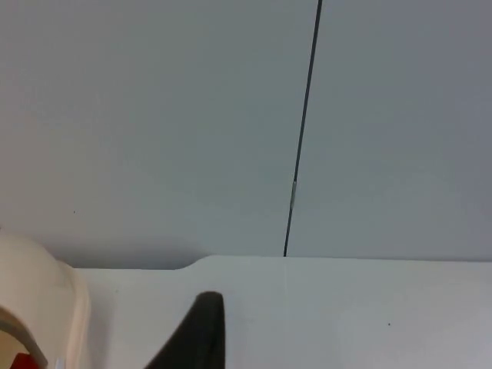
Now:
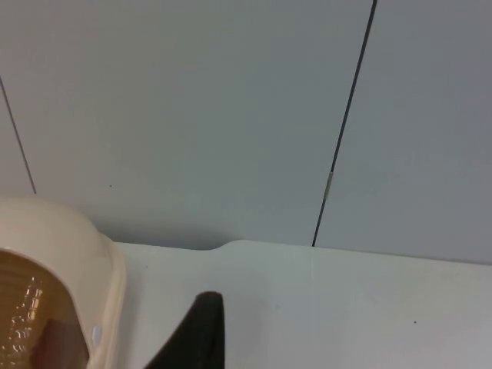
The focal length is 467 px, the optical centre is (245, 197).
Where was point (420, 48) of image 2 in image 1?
[367, 54]
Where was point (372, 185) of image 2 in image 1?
[336, 191]
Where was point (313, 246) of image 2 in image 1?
[284, 256]
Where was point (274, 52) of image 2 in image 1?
[225, 66]
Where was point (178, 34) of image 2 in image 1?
[127, 54]
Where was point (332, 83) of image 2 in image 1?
[286, 93]
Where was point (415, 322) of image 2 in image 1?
[389, 324]
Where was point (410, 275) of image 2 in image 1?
[382, 277]
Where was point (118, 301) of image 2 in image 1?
[82, 331]
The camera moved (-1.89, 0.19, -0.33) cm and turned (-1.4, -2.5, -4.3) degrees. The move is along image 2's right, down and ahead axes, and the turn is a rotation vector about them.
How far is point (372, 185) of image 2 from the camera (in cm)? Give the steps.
Match in image 1: (336, 191)
Lens distortion: small
Without the rotation = (336, 191) rotated by (1.4, 2.5, 4.3) degrees = (358, 187)
Parallax in x = 358 - 372 = -14 px
Pixels from centre = 358 - 245 = 113 px
Depth = (focal length · move right - pixels from centre · move ahead) / parallax = (467 · (-1.89) - 113 · (-0.33)) / (-14) = (-882.63 - (-37.29)) / (-14) = -845.34 / (-14) = 60.4 cm
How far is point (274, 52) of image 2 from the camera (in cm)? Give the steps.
Match in image 1: (225, 66)
Lens distortion: small
Without the rotation = (225, 66) rotated by (1.4, 2.5, 4.3) degrees = (256, 53)
Parallax in x = 256 - 274 = -18 px
Pixels from centre = 256 - 245 = 11 px
Depth = (focal length · move right - pixels from centre · move ahead) / parallax = (467 · (-1.89) - 11 · (-0.33)) / (-18) = (-882.63 - (-3.63)) / (-18) = -879 / (-18) = 48.8 cm
